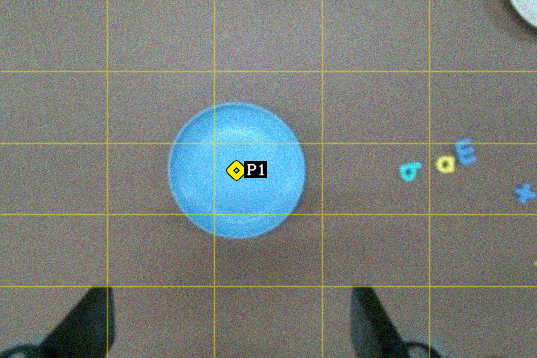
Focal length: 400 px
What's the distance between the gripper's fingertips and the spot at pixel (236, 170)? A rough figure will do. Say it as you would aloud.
forty-four centimetres

